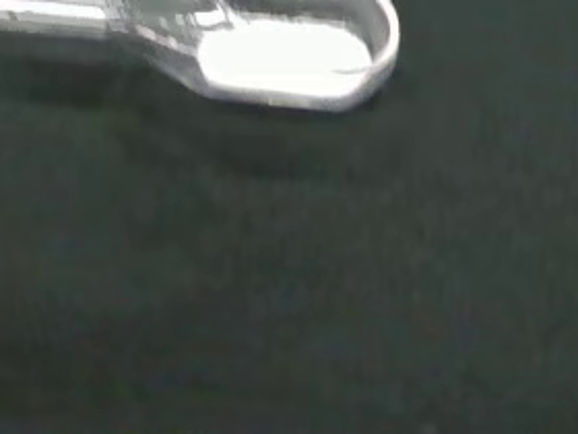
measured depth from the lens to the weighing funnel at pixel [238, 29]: 0.308 m
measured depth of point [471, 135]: 0.301 m
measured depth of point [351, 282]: 0.283 m
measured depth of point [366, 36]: 0.308 m
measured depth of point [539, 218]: 0.288 m
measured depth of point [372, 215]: 0.292 m
